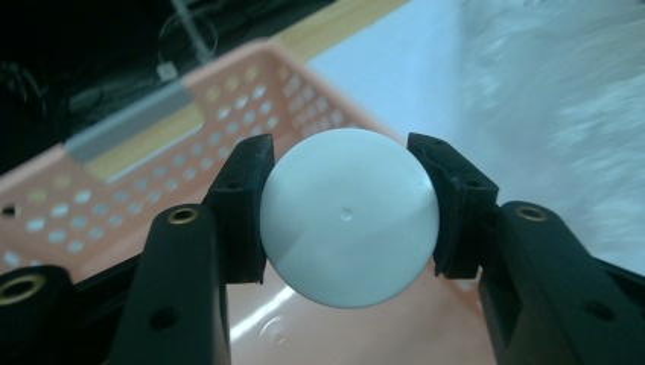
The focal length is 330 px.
> How far away from the viewer does the spot at pixel (449, 46) sit in millimeters? Return JSON.
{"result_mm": 316}
> I want to know how far the spot at pixel (11, 210) is from the camera. Report lengths in millimeters. Return JSON.
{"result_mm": 190}
> Distance of the spot at pixel (99, 58) from the lens in millimeters? Return JSON.
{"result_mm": 1504}
> Relative to the camera, is the spot at pixel (429, 37) nearer than the spot at pixel (190, 140)? Return JSON.
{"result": false}
> distance from camera to the spot at pixel (590, 218) in millimeters? Return JSON.
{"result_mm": 206}
> Does the spot at pixel (289, 128) fall at a range of less than 200 millimetres from the camera? Return JSON.
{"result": false}
> How distant is the spot at pixel (289, 128) from the spot at pixel (11, 210) in millimeters? Return JSON.
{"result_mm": 184}
